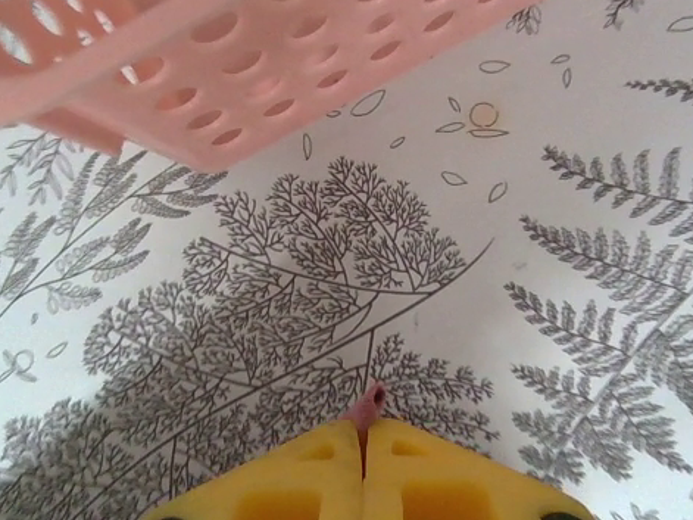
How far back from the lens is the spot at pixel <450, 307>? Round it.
About 15 centimeters.
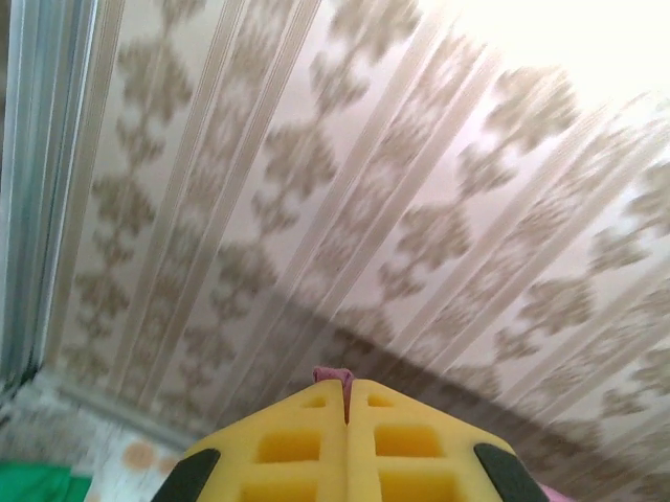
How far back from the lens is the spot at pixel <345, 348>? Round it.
About 46 centimeters.
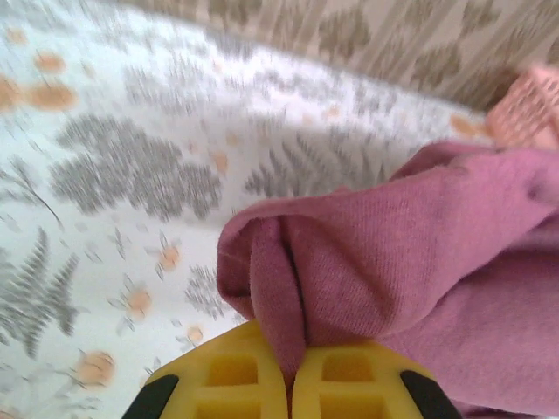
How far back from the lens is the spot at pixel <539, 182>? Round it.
About 9 centimeters.
